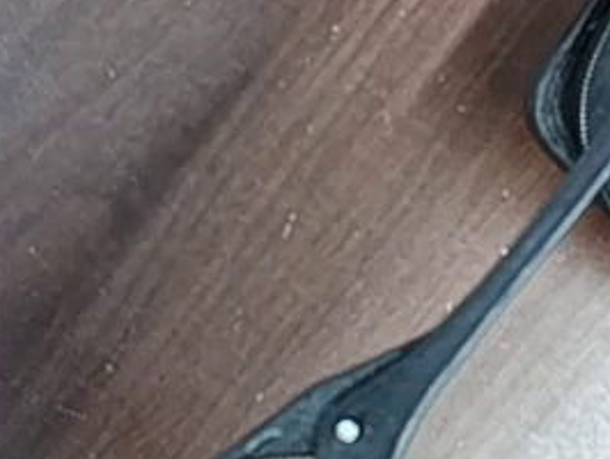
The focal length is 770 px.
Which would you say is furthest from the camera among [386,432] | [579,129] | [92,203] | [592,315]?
[92,203]

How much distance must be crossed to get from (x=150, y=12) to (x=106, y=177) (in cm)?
6.0

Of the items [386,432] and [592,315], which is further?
[592,315]

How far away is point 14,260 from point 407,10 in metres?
0.16

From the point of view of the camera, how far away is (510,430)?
231 millimetres

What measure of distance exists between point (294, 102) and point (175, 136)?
0.135 ft

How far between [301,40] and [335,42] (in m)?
0.01

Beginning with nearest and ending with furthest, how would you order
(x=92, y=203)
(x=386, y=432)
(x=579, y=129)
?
(x=386, y=432)
(x=579, y=129)
(x=92, y=203)

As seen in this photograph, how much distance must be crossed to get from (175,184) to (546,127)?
0.12 meters

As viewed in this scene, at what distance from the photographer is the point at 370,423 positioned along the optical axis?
0.09 m

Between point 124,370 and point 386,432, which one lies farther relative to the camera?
point 124,370

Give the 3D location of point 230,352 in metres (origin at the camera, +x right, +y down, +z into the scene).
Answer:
(-0.024, 0.039, 0.243)

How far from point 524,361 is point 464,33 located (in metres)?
0.11

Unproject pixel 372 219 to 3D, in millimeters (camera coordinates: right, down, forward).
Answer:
(21, -3, 243)

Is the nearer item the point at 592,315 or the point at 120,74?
the point at 592,315

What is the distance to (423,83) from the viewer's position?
24.6 centimetres

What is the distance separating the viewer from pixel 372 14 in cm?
25.1

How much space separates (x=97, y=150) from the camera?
0.835 feet

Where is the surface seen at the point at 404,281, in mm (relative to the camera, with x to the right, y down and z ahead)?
(31, 16, 240)

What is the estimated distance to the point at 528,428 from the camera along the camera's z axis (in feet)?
0.76

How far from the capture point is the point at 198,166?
25.0cm

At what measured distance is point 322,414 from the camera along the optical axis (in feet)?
0.31

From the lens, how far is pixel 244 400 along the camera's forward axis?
0.24 metres
